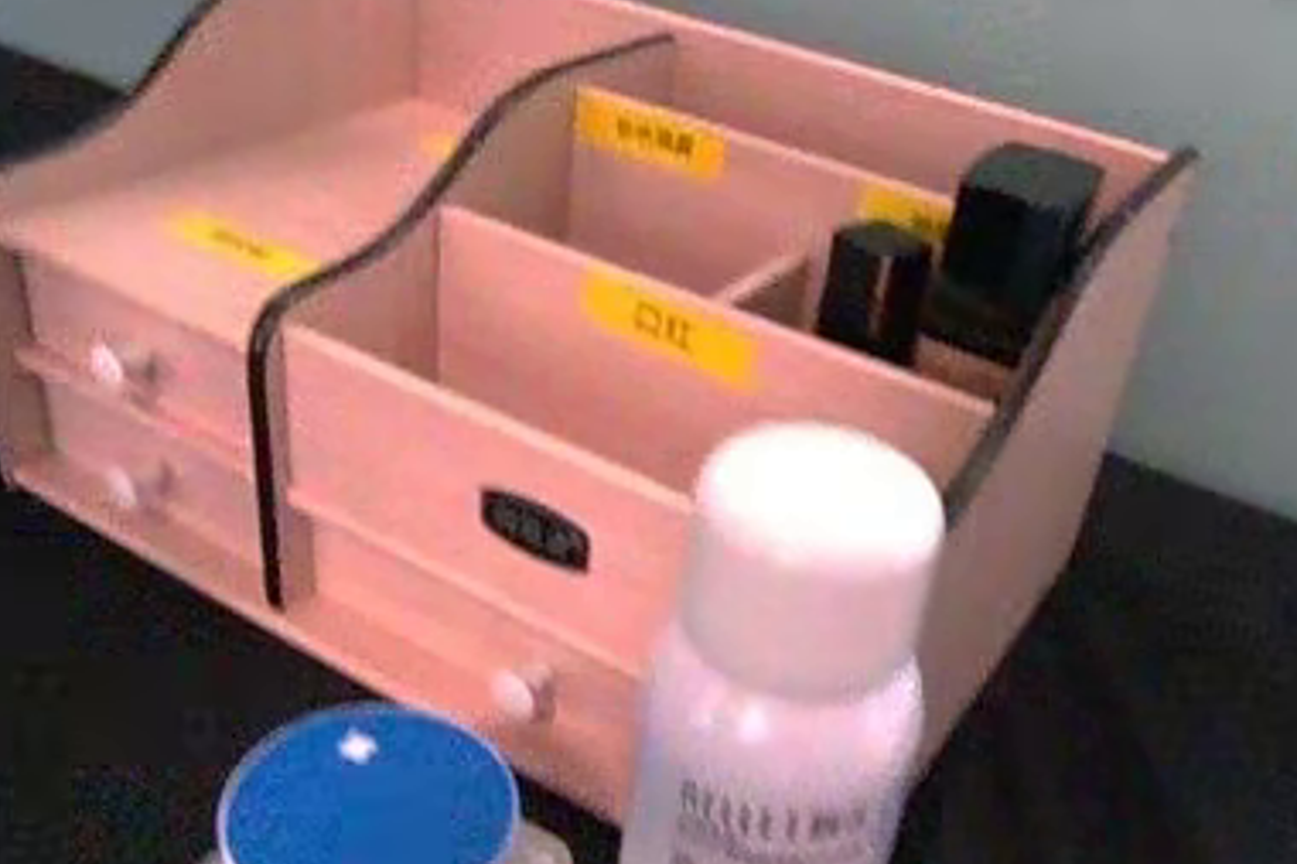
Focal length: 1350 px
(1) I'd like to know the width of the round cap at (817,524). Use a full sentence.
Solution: In reality, the round cap at (817,524) is 3.3 centimetres wide.
